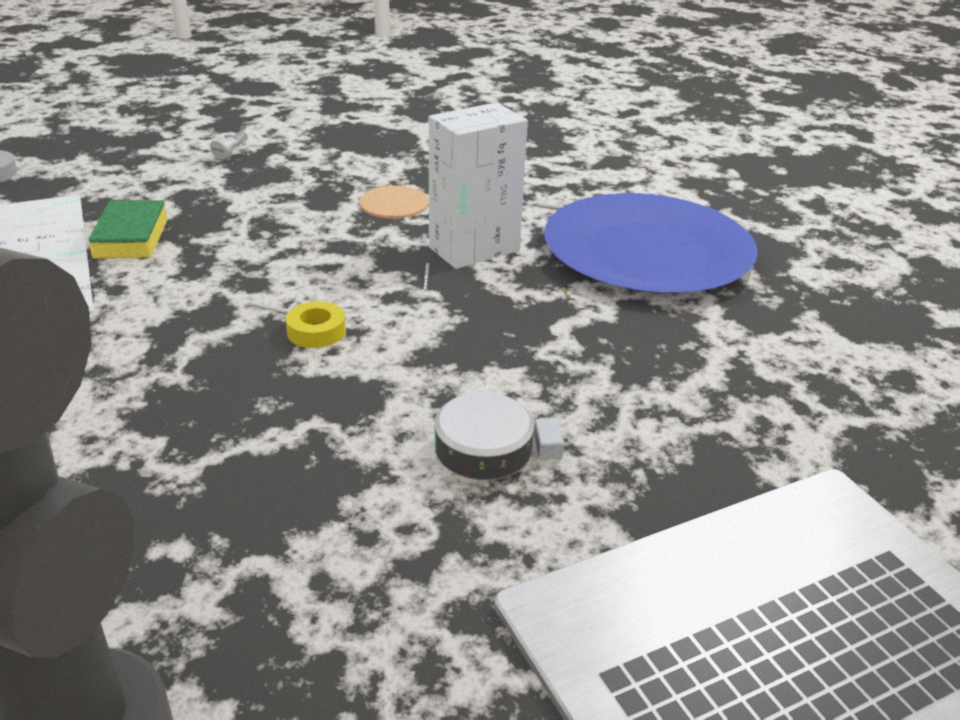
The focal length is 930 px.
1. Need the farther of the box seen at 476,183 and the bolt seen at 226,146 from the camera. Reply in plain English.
The bolt.
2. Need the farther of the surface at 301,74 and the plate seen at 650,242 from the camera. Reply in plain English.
The surface at 301,74.
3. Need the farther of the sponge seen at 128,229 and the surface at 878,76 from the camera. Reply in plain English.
The surface at 878,76.
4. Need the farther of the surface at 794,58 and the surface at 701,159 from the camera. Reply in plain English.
The surface at 794,58.
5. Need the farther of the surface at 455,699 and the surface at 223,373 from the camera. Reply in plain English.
The surface at 223,373.
